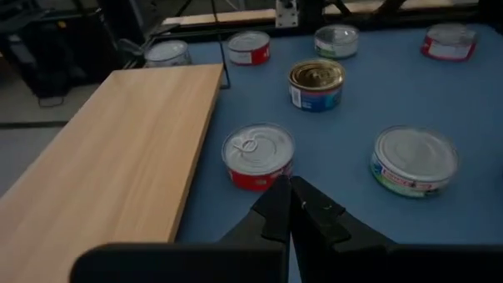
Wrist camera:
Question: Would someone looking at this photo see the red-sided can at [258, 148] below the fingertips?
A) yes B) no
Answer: B)

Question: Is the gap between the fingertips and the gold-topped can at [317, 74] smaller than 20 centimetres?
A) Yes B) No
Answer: B)

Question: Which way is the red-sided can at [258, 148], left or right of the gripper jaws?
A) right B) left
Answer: B)

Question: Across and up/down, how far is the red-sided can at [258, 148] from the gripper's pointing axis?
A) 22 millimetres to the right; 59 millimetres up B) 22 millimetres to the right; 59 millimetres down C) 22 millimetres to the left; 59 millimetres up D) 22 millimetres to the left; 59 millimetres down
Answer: D)

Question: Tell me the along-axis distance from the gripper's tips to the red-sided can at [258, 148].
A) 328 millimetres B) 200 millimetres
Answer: B)

